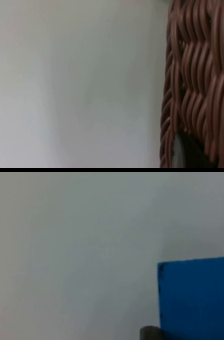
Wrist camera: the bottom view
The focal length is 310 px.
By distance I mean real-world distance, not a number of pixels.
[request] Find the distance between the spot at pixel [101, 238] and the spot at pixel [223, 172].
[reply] 8.5 centimeters
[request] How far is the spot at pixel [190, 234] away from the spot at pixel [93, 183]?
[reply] 7.7 centimeters
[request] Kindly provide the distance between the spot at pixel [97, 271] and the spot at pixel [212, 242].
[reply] 7.1 centimeters
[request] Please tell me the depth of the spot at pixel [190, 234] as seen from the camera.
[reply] 18.3 centimeters
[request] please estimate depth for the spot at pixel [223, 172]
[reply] 19.1 centimeters
